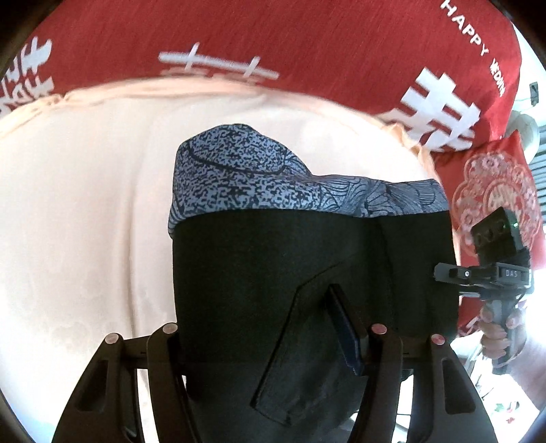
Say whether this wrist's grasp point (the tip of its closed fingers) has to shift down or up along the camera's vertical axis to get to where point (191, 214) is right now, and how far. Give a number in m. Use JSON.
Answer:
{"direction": "up", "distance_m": 0.042}

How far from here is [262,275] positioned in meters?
0.086

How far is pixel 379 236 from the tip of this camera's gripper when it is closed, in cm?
9.6

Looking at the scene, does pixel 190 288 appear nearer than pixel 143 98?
Yes

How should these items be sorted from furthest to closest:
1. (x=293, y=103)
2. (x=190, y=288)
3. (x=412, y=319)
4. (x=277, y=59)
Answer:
1. (x=293, y=103)
2. (x=277, y=59)
3. (x=412, y=319)
4. (x=190, y=288)

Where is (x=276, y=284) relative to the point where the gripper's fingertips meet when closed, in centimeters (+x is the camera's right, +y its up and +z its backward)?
(0.1, 1.2, 4.2)

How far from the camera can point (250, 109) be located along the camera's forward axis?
0.912 ft

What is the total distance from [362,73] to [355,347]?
33.5 centimetres

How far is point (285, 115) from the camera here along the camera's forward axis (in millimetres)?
298

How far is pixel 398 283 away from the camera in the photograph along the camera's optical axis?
153 mm

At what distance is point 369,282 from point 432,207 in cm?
11.9

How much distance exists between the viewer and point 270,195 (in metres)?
0.096

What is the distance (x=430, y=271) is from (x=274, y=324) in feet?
0.597

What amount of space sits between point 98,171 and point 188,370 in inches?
9.86

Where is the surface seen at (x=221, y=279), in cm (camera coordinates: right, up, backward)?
(-2.1, -1.9, -8.1)

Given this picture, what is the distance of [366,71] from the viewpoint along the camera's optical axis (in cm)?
22.4

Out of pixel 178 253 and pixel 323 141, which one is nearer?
pixel 178 253

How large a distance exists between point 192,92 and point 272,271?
287 mm

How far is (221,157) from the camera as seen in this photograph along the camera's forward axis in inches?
3.74

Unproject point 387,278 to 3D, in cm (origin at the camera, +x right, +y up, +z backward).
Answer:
(9.2, -3.9, -15.1)

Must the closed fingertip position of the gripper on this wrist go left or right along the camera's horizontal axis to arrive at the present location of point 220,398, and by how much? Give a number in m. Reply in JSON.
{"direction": "left", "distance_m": 0.022}

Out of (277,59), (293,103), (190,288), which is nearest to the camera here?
(190,288)

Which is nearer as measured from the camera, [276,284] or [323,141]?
[276,284]

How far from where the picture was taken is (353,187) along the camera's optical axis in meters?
0.144

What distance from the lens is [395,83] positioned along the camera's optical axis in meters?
0.236

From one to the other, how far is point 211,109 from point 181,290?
0.876 feet

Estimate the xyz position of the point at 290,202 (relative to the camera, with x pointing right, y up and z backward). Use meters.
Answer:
(0.008, 0.013, -0.101)
